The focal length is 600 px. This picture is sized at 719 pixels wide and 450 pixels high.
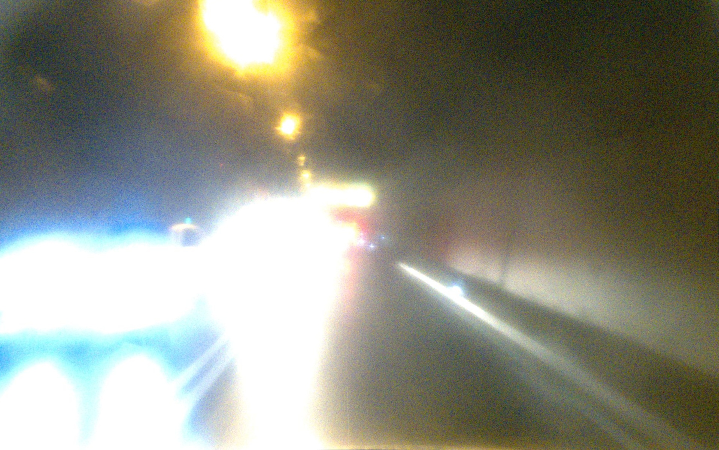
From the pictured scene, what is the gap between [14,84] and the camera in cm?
1179

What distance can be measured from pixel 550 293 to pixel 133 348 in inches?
275

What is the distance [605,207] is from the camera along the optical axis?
869cm

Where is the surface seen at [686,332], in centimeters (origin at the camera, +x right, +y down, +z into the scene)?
(341, 113, 643)

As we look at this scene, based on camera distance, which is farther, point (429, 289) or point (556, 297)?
point (429, 289)

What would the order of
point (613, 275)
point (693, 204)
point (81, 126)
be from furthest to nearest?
point (81, 126) → point (613, 275) → point (693, 204)

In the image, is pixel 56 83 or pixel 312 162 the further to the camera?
pixel 312 162

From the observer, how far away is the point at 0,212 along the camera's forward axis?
11.7 meters

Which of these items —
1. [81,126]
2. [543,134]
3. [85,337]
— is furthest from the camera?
[81,126]

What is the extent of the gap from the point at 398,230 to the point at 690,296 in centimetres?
7074

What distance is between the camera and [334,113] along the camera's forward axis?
2986 inches

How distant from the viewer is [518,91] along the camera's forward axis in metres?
12.0

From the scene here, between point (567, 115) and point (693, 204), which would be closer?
point (693, 204)

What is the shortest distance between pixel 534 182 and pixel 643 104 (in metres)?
4.78

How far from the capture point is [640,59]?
736 centimetres

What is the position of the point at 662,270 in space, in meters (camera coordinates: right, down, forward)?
(3.50, 0.55, 7.12)

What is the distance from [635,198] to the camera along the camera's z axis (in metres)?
7.87

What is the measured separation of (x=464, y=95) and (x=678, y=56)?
891cm

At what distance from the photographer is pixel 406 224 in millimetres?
76983

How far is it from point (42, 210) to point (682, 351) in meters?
12.8

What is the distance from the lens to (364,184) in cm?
7711

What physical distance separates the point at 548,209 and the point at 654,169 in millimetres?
3711

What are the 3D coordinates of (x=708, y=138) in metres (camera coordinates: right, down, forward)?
(3.59, -0.83, 6.34)
